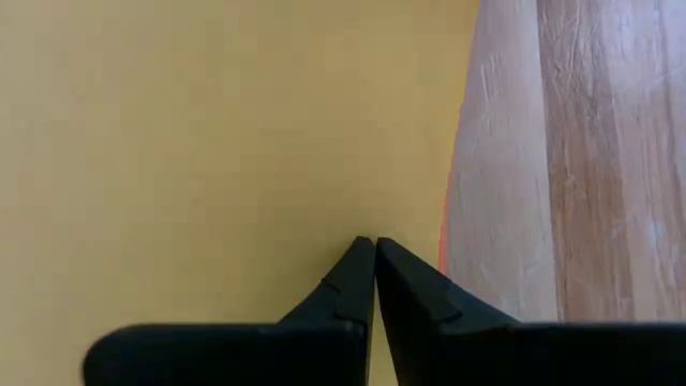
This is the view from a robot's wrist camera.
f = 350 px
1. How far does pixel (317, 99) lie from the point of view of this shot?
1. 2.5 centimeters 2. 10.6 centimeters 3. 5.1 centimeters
2
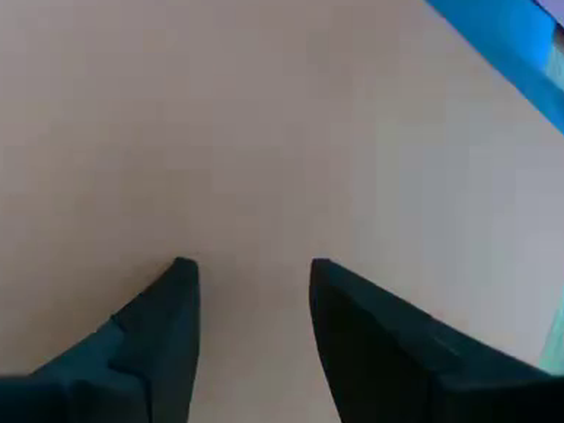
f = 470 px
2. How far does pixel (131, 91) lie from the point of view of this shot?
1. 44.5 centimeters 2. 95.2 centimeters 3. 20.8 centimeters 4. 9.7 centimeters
4
